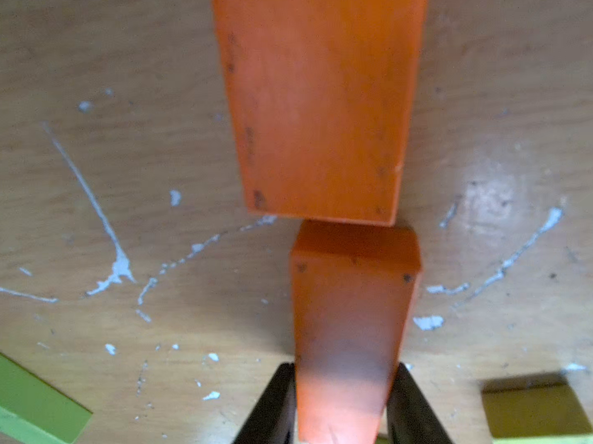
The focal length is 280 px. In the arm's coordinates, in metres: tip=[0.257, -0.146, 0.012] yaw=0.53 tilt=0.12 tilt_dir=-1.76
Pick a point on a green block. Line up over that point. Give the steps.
Green block: at (21, 410)
Going straight down, the gripper lands at: (336, 377)
Offset right in the picture ≈ -0.144 m
Offset up in the picture ≈ -0.043 m
Picture right, in the arm's axes = (cos(yaw), sin(yaw)) = (cos(0.53), sin(0.53)) = (0.863, 0.506)
Picture up, in the arm's axes = (-sin(yaw), cos(yaw)) = (-0.506, 0.863)
Move = offset right × picture right + offset up × picture up = -0.144 × (0.863, 0.506) + (-0.043) × (-0.506, 0.863) = (-0.103, -0.110) m
New position = tip + move = (0.257, -0.146) + (-0.103, -0.110) = (0.154, -0.256) m
Distance to move = √((-0.103)² + (-0.110)²) = 0.151 m
Lined up already (within 0.02 m)? 0.151 ≥ 0.02, so no
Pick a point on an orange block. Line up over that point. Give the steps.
Orange block: at (356, 265)
Going straight down, the gripper lands at: (336, 377)
Offset right in the picture ≈ 0.005 m
Offset up in the picture ≈ 0.054 m
Picture right, in the arm's axes = (cos(yaw), sin(yaw)) = (cos(0.53), sin(0.53)) = (0.863, 0.506)
Picture up, in the arm's axes = (-sin(yaw), cos(yaw)) = (-0.506, 0.863)
Move = offset right × picture right + offset up × picture up = 0.005 × (0.863, 0.506) + 0.054 × (-0.506, 0.863) = (-0.023, 0.049) m
New position = tip + move = (0.257, -0.146) + (-0.023, 0.049) = (0.234, -0.097) m
Distance to move = √((-0.023)² + 0.049²) = 0.054 m
Lined up already (within 0.02 m)? 0.054 ≥ 0.02, so no
